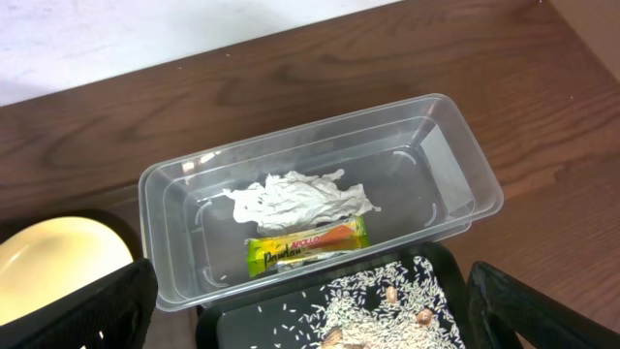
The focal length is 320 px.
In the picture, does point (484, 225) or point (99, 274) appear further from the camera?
point (484, 225)

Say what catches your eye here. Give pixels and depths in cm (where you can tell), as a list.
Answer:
- clear tub (455, 184)
- snack wrapper (308, 245): 34.5 cm

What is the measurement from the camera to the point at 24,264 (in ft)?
1.169

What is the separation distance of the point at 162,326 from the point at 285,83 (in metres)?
0.343

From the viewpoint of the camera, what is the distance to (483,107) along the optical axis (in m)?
0.450

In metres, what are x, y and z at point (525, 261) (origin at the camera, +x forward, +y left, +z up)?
(0.370, -0.259, -0.104)

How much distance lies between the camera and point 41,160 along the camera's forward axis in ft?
1.339

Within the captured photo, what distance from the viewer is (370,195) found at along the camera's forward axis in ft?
1.275

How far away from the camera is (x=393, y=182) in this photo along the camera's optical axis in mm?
397

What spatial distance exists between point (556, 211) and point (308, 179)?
31.6 centimetres

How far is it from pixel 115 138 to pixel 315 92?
280mm

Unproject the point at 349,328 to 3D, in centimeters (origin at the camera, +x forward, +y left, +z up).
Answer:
(33.7, -4.5, -16.6)

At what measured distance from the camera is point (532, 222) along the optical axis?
1.271 feet

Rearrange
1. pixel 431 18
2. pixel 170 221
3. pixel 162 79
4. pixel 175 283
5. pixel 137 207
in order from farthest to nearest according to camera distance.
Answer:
pixel 431 18 → pixel 162 79 → pixel 137 207 → pixel 170 221 → pixel 175 283

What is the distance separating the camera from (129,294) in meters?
0.081

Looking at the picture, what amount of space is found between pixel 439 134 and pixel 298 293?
9.30 inches

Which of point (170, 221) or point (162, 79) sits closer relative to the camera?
point (170, 221)

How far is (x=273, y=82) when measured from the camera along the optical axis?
0.459 meters
